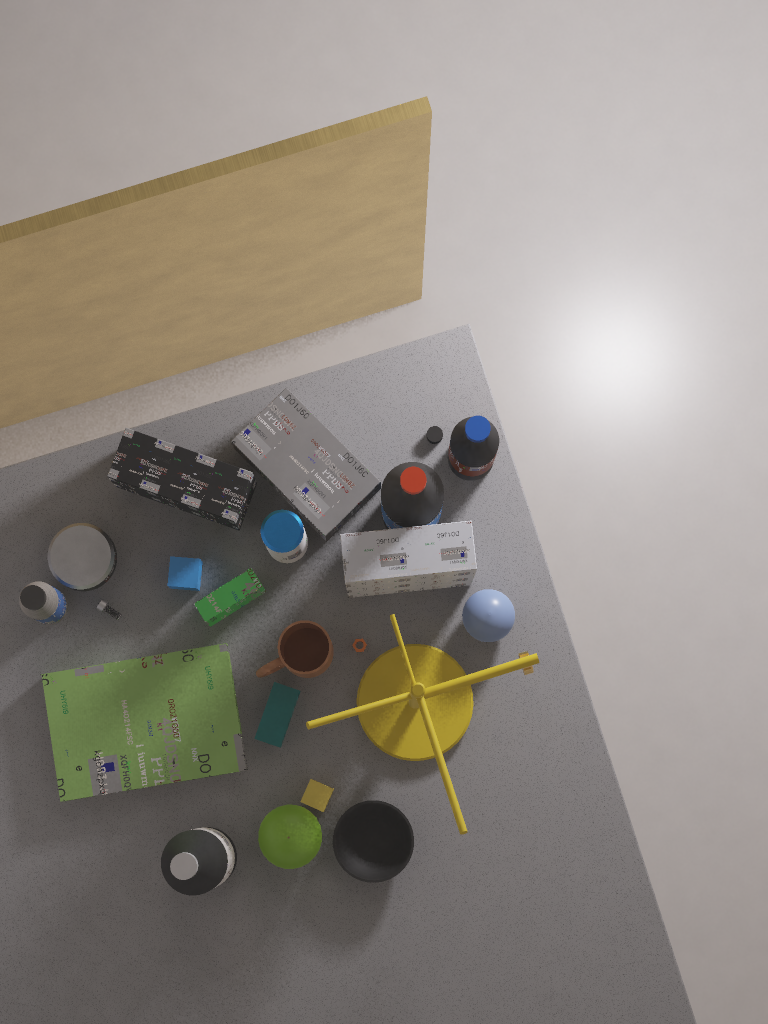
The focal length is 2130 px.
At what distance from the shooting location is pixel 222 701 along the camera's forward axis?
8.816 feet

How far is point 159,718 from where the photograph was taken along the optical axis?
2.685 metres

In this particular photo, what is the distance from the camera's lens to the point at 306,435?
2.694m

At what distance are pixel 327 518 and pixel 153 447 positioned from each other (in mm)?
235

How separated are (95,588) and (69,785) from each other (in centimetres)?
25.1

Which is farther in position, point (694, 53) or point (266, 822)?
point (694, 53)

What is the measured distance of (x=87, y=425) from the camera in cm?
350.3

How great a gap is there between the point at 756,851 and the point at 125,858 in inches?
46.23

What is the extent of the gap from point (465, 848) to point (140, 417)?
111.9cm

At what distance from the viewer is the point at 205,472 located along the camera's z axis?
2.655 meters

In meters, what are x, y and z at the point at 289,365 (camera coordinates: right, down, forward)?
(-0.156, -0.241, 3.514)

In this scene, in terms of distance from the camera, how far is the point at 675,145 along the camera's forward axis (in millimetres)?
3558

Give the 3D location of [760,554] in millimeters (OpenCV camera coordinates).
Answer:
(612, 69, 3471)

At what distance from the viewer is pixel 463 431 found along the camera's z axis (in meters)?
2.577

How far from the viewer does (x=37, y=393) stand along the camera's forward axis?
3340mm

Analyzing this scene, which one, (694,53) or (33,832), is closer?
(33,832)
